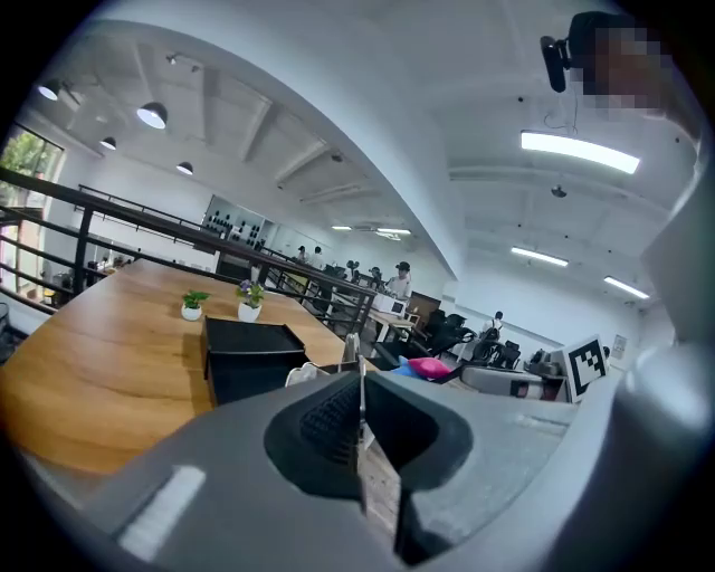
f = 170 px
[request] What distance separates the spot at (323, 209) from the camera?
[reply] 19 feet
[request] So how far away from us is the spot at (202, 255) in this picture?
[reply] 11 feet
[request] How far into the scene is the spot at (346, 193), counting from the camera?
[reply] 14 feet
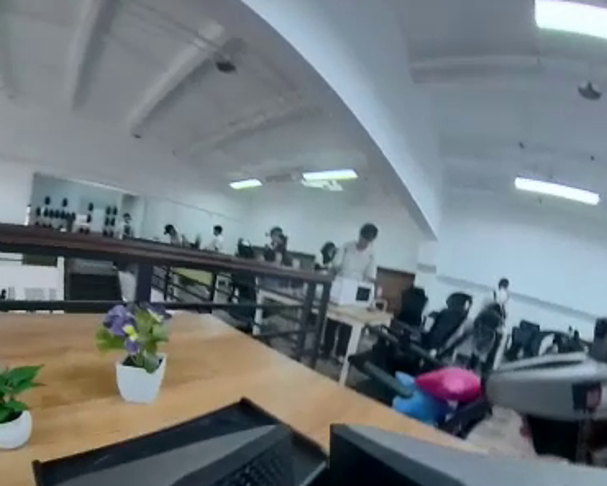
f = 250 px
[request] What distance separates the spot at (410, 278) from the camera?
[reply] 14 feet
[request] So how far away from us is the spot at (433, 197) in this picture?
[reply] 12 feet
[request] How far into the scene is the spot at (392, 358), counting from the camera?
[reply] 5 feet
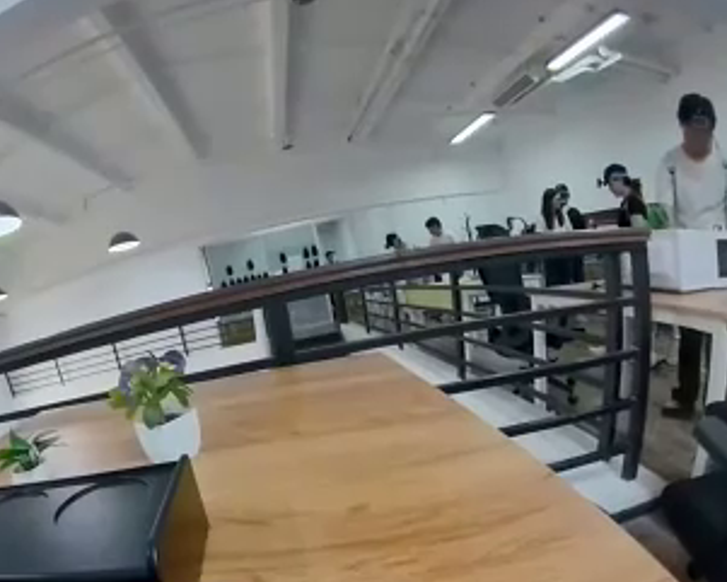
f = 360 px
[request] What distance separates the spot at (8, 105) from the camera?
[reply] 8 feet
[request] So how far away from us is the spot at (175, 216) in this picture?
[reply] 17 feet
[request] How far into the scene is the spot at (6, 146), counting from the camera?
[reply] 9 feet
